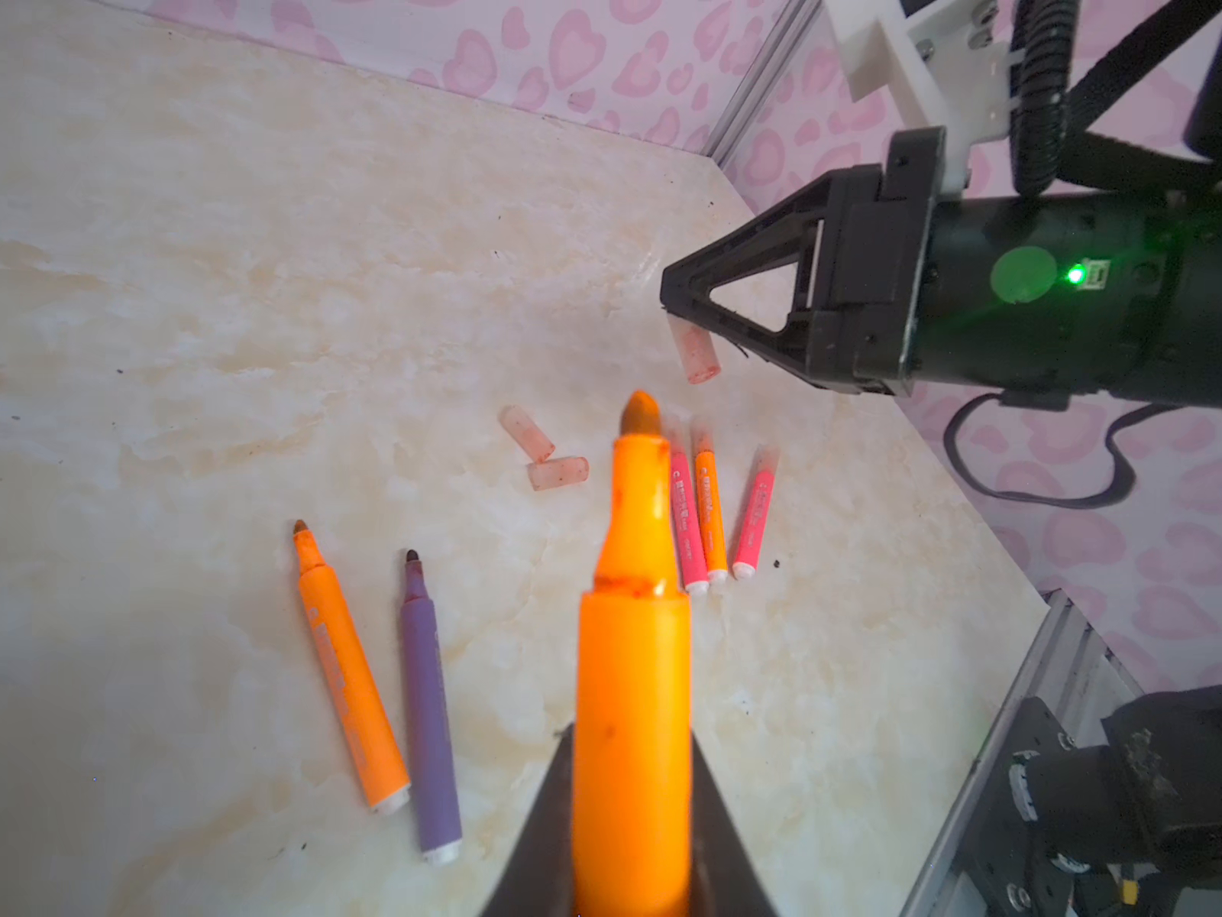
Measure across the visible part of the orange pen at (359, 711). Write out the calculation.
Actual size ≈ 12.0 cm
Opposite edges: (294, 530), (395, 809)
Apparent size = √((395 − 294)² + (809 − 530)²) = 297 px
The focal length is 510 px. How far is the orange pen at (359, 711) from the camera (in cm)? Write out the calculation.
Distance from the camera = focal length × actual size ÷ apparent size = 510 × 12.0 ÷ 297 = 20.6 cm
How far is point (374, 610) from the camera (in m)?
0.24
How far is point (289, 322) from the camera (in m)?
0.29
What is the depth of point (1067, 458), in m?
0.58
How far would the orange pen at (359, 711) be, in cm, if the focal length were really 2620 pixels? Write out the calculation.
Distance from the camera = focal length × actual size ÷ apparent size = 2620 × 12.0 ÷ 297 = 105.9 cm
